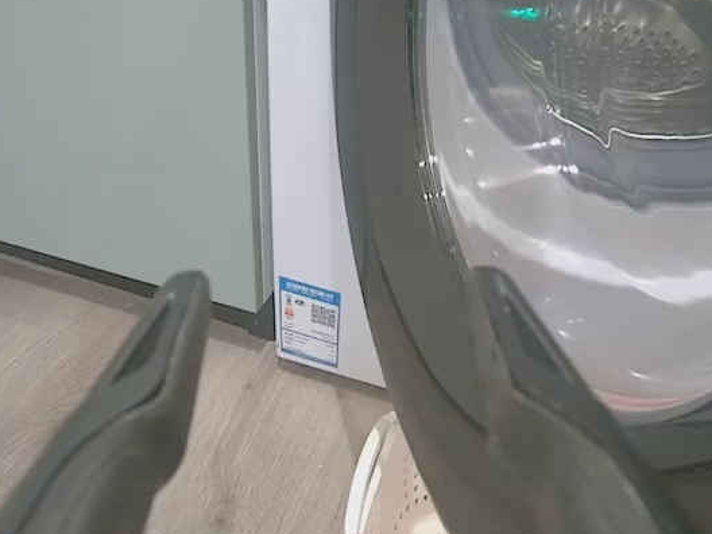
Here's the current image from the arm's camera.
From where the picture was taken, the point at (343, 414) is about 726 millimeters away.
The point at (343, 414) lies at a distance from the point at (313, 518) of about 121 millimeters.
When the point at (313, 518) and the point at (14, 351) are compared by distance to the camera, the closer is the point at (313, 518).
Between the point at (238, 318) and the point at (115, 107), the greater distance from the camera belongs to the point at (238, 318).
